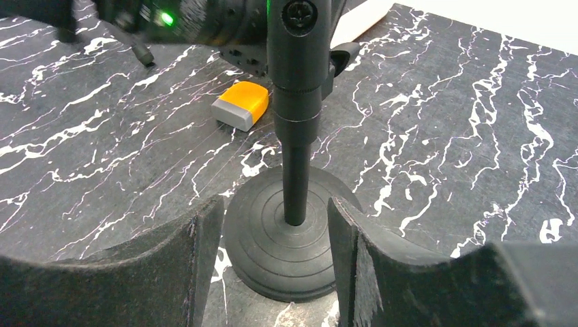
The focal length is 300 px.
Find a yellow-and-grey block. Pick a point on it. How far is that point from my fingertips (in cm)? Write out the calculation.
Where the fingertips would meet: pixel (273, 201), depth: about 14.9 cm
Yellow-and-grey block: pixel (239, 107), depth: about 29.4 cm
Forward = object depth - fingertip depth = 29.4 - 14.9 = 14.5 cm
Right of the fingertips: about -4.2 cm
Down from the fingertips: about -7.7 cm
Total distance = sqrt(forward^2 + right^2 + down^2) = sqrt(14.5^2 + (-4.2)^2 + (-7.7)^2) = 16.9 cm
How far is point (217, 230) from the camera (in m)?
0.137
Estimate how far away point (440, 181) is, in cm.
26.7
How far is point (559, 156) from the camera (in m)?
0.282
